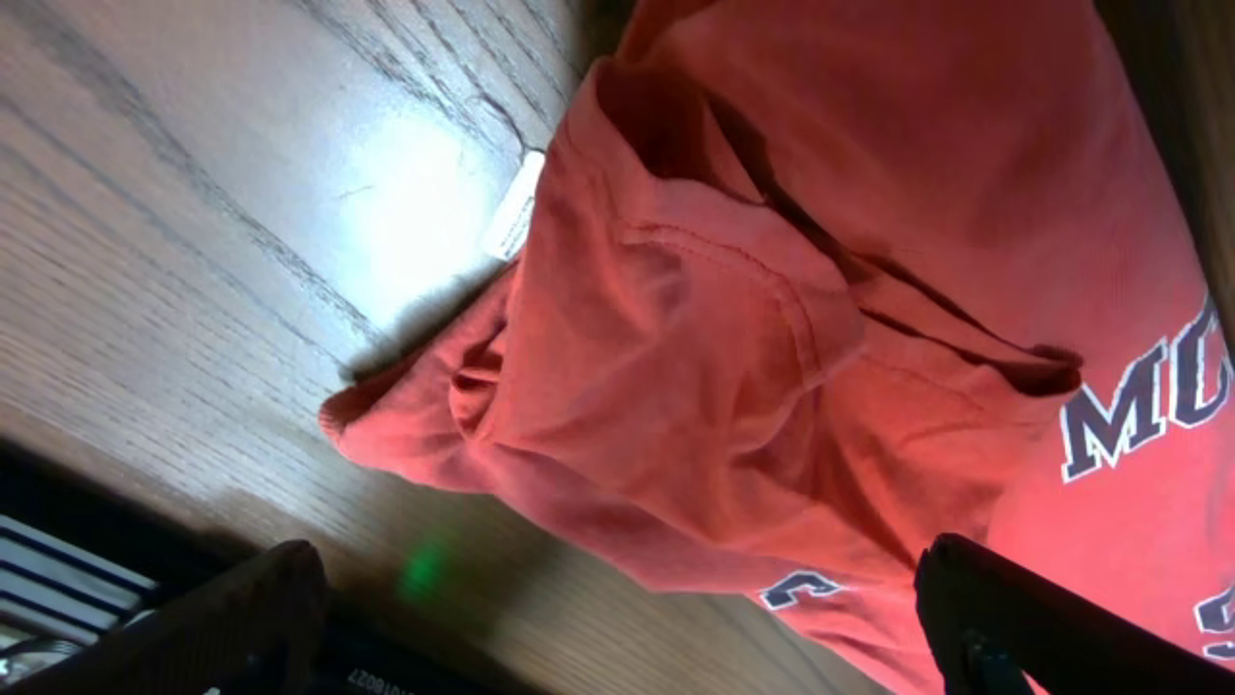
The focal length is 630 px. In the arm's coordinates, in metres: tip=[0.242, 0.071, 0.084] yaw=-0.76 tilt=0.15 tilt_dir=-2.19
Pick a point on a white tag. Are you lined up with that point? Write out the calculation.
White tag: at (504, 240)
Spot straight below the gripper: (614, 313)
Error right in the image: about -0.030 m
Error up in the image: about 0.010 m
Image right, in the arm's axes = (cos(yaw), sin(yaw)) = (cos(-0.76), sin(-0.76)) = (0.725, -0.689)
Image up, in the arm's axes = (-sin(yaw), cos(yaw)) = (0.689, 0.725)
Move = error right * image right + error up * image up = -0.030 * (0.725, -0.689) + 0.010 * (0.689, 0.725) = (-0.015, 0.028) m
Target = tip + move = (0.242, 0.071) + (-0.015, 0.028) = (0.227, 0.099) m
Distance to move = sqrt((-0.015)^2 + 0.028^2) = 0.032 m
Lined up (within 0.02 m)? 0.032 >= 0.02, so no
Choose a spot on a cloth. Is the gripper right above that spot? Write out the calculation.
Cloth: at (838, 340)
Spot straight below the gripper: (614, 313)
Error right in the image: about 0.058 m
Error up in the image: about -0.007 m
Image right, in the arm's axes = (cos(yaw), sin(yaw)) = (cos(-0.76), sin(-0.76)) = (0.725, -0.689)
Image up, in the arm's axes = (-sin(yaw), cos(yaw)) = (0.689, 0.725)
Move = error right * image right + error up * image up = 0.058 * (0.725, -0.689) + (-0.007) * (0.689, 0.725) = (0.037, -0.045) m
Target = tip + move = (0.242, 0.071) + (0.037, -0.045) = (0.279, 0.026) m
Distance to move = sqrt(0.037^2 + (-0.045)^2) = 0.058 m
Lined up (within 0.02 m)? 0.058 >= 0.02, so no
